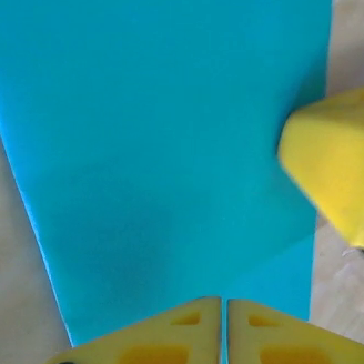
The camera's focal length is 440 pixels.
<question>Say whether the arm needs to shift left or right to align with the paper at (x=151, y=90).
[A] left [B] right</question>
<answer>A</answer>
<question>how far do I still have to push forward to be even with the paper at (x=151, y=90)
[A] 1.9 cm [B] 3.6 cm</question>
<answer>A</answer>
